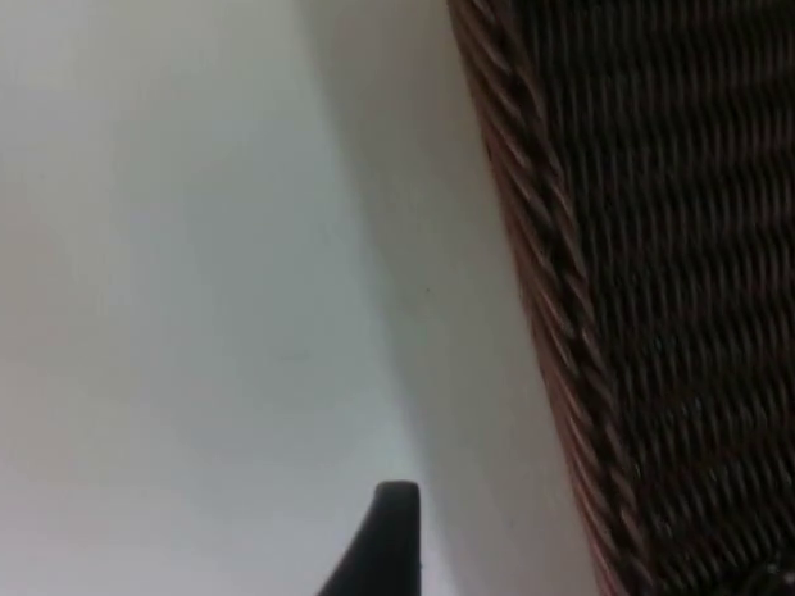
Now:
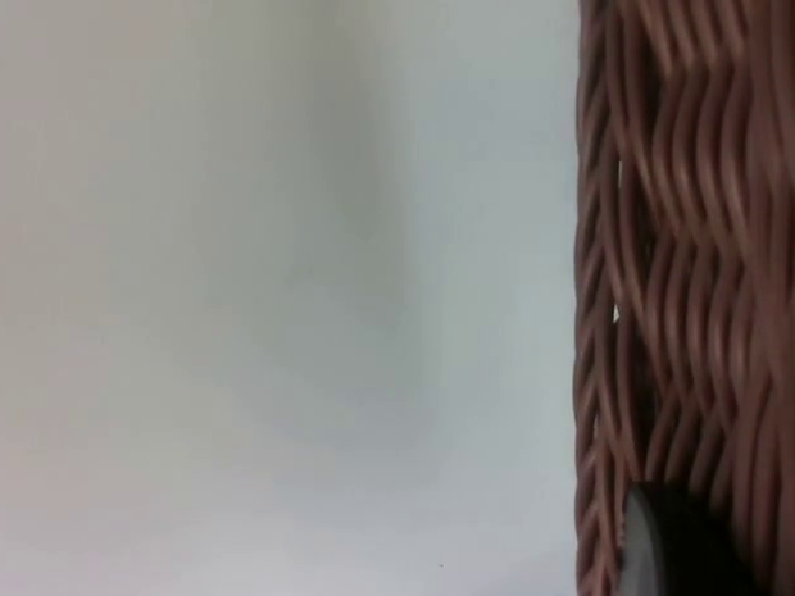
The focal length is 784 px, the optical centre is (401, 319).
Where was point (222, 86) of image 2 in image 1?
[278, 41]
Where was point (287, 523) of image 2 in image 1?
out of view
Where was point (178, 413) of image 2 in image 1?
[278, 515]
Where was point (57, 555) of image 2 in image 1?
out of view
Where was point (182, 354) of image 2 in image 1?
[273, 432]
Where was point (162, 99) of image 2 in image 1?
[196, 76]
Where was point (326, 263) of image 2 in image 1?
[458, 272]
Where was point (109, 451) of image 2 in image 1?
[191, 581]
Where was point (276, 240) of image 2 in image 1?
[383, 251]
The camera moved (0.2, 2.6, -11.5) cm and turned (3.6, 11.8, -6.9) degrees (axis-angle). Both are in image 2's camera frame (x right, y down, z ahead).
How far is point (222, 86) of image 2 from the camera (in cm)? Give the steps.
Same point in image 1: (278, 41)
Lens distortion: small
Corrected for the turn = (278, 41) rotated by (-3.6, -11.8, 6.9) degrees = (143, 60)
Parallax in x = 143 − 222 = -79 px
Pixels from centre = 143 − 401 = -258 px
Depth = (focal length × move right − pixels from centre × move ahead) ÷ parallax = (784 × 0.2 − (-258) × (-11.5)) ÷ (-79) = (156.8 − 2967) ÷ (-79) = -2810.2 ÷ (-79) = 35.6 cm
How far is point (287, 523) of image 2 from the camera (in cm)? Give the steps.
Same point in image 1: out of view, so can't triangulate
Depth ≈ 36.0 cm
